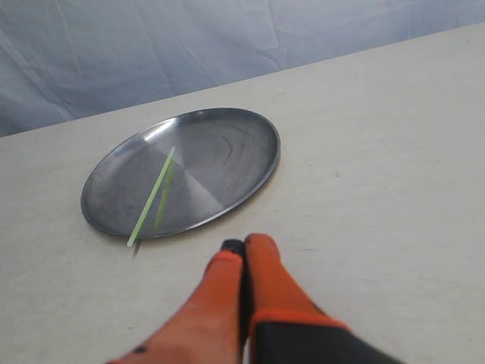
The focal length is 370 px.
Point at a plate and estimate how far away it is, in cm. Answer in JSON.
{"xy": [228, 148], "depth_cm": 49.5}
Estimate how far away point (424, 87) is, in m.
0.498
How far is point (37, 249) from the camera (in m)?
0.432
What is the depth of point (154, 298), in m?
0.329
